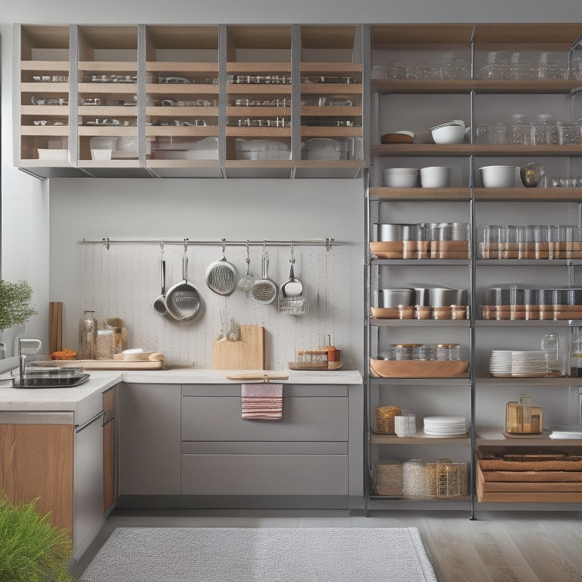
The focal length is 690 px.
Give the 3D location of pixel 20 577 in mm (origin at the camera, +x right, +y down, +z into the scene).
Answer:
(-642, 680, 1635)

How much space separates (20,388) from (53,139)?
1.47 m

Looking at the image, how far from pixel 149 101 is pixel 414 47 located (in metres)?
1.65

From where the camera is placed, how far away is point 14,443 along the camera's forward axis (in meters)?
2.95

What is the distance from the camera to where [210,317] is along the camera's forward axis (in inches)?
171

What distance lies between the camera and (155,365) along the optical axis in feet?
13.2

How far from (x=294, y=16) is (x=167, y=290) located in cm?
181

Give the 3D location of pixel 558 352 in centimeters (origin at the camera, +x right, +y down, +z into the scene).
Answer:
(159, 37, 410)

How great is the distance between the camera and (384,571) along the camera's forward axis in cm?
310

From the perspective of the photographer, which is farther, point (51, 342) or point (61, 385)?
point (51, 342)

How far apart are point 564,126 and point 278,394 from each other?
7.37 ft

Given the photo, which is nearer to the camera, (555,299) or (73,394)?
(73,394)

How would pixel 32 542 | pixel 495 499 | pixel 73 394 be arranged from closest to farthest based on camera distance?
pixel 32 542, pixel 73 394, pixel 495 499

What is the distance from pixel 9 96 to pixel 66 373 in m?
1.71

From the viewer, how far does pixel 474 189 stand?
12.8ft

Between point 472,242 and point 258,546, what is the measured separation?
6.52 feet

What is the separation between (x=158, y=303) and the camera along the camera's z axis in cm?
432

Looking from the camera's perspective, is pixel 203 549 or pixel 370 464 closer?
pixel 203 549

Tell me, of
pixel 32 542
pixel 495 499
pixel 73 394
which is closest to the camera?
pixel 32 542

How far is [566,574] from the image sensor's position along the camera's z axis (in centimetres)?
306

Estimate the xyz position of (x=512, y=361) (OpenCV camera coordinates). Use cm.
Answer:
(126, 40, 393)

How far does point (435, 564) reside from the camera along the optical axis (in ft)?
10.5

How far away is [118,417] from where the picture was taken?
384cm
